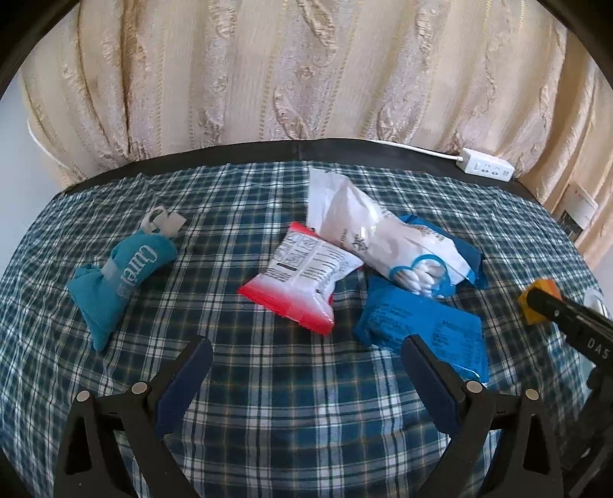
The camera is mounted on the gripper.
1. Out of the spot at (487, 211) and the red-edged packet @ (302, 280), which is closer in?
The red-edged packet @ (302, 280).
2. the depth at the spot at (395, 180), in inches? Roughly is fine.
~11 inches.
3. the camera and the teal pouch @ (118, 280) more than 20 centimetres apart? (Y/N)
N.
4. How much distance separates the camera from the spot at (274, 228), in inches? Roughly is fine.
~8 inches.
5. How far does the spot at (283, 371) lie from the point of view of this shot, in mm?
~132 millimetres.
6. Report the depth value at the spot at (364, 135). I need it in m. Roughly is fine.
~0.35 metres.
